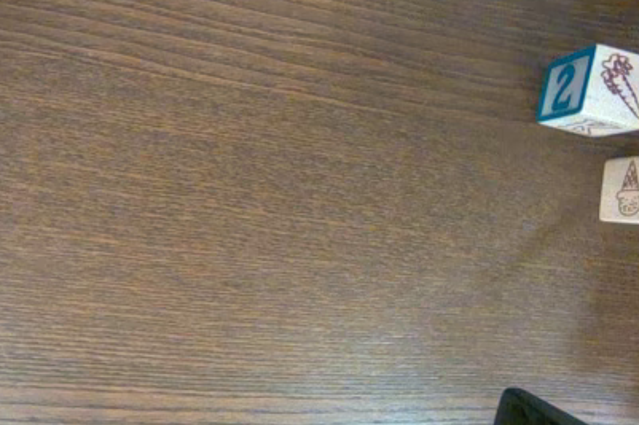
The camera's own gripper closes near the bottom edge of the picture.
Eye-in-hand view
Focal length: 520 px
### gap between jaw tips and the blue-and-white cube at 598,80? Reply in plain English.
Straight-line range from the fingertips to the blue-and-white cube at 598,80: 8.6 in.

